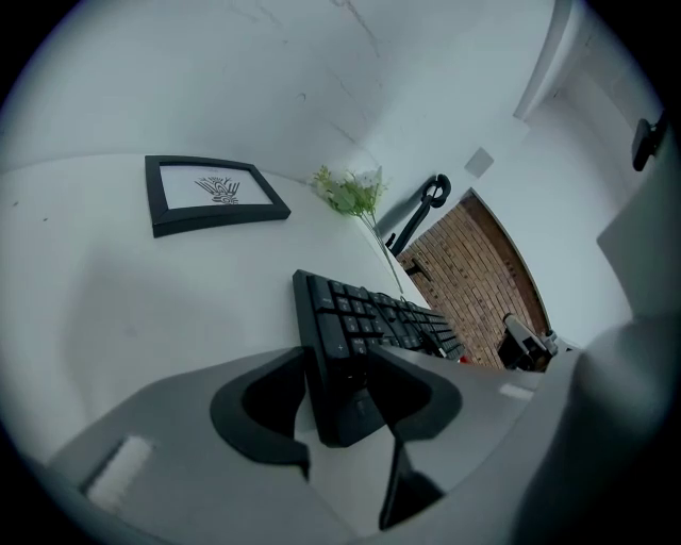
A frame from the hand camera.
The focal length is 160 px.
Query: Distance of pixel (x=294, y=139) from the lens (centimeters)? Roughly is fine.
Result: 22 cm.
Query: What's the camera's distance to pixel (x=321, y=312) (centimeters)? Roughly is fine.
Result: 11 cm.
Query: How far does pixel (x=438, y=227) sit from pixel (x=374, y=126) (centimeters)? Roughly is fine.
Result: 141 cm.
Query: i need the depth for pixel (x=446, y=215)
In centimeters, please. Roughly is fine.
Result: 132 cm.
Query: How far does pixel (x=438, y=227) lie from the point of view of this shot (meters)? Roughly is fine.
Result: 1.38 m.
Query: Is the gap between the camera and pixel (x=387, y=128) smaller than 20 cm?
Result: Nope.
